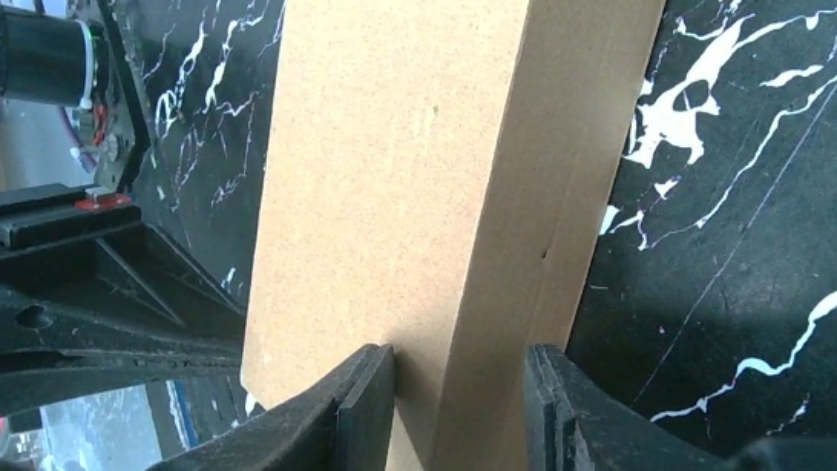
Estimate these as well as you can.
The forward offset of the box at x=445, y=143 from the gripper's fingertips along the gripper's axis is 3 cm.
